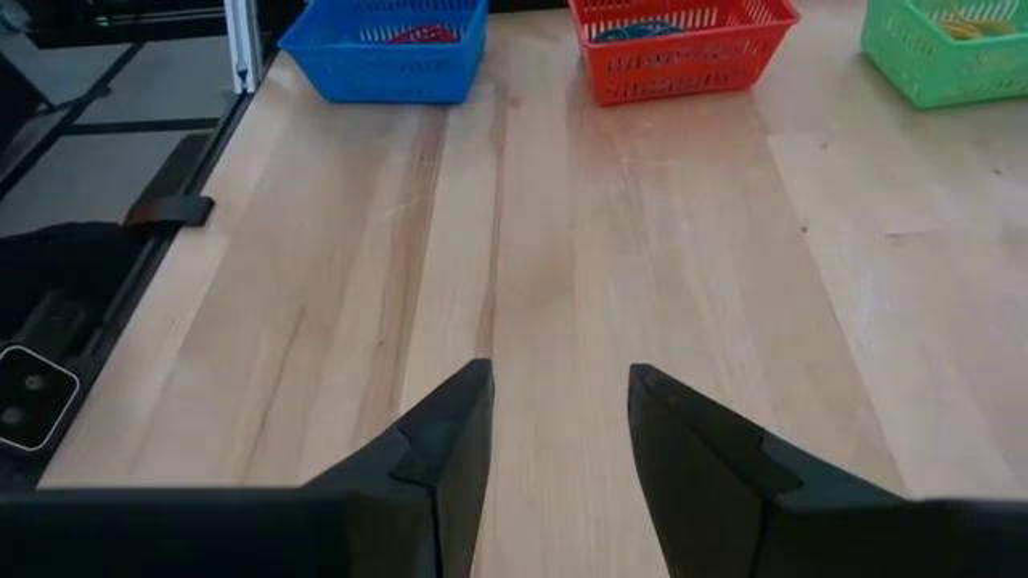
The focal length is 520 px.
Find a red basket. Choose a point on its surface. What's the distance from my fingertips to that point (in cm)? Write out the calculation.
Where the fingertips would meet: pixel (566, 379), depth ≈ 10.9 cm
Red basket: pixel (709, 58), depth ≈ 37.5 cm
Ahead = object depth - fingertip depth = 37.5 - 10.9 = 26.6 cm
Right of the fingertips ≈ 13.0 cm
Down from the fingertips ≈ -18.7 cm
Straight-line distance = √(ahead² + right² + down²) = √(26.6² + 13.0² + (-18.7)²) = 35.0 cm
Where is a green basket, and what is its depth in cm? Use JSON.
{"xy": [948, 71], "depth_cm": 34.3}
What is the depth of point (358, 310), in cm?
31.2
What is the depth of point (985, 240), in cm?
30.0
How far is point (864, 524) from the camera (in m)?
0.04
